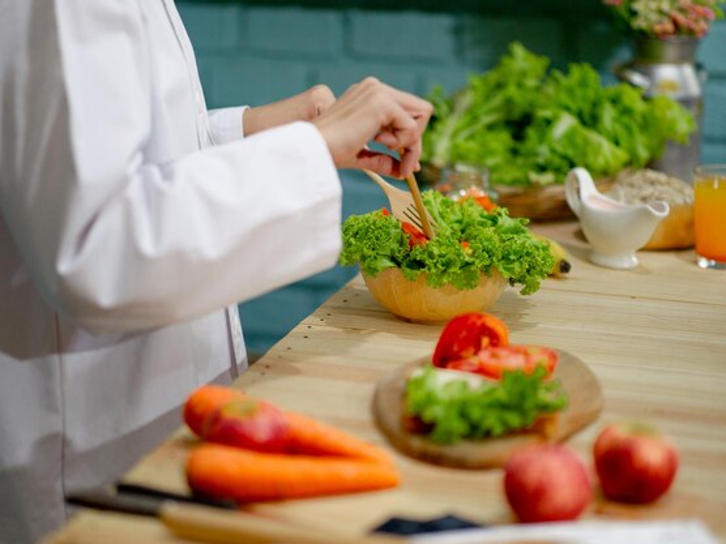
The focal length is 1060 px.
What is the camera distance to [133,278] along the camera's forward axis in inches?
43.7

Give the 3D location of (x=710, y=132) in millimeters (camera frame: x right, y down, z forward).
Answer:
(864, -347, 2636)

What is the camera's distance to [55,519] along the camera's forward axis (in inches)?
56.5

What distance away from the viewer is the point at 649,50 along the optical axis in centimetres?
234

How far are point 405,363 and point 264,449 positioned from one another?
0.35 m

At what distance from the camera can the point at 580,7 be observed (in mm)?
2633

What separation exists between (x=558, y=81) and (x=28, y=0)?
58.8 inches

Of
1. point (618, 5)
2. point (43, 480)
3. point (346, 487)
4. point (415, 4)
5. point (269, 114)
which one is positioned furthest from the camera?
point (415, 4)

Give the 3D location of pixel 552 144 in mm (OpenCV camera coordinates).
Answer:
(388, -261, 2167)

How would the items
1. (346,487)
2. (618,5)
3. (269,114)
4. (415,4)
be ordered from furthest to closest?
(415,4) > (618,5) > (269,114) > (346,487)

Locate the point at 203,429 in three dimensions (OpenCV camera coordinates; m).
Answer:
(-0.16, 0.16, 1.09)

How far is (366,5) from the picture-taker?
2779mm

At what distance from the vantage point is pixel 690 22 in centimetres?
228

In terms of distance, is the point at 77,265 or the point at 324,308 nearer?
the point at 77,265

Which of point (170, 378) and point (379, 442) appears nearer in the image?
point (379, 442)

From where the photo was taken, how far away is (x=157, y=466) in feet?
3.53

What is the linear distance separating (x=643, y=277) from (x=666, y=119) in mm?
569

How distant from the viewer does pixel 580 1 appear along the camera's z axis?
104 inches

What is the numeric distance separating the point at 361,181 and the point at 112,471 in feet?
5.17

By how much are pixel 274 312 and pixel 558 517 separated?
2.11 m

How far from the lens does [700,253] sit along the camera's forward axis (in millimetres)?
1879

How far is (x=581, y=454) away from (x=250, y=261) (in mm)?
410

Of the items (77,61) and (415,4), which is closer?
(77,61)
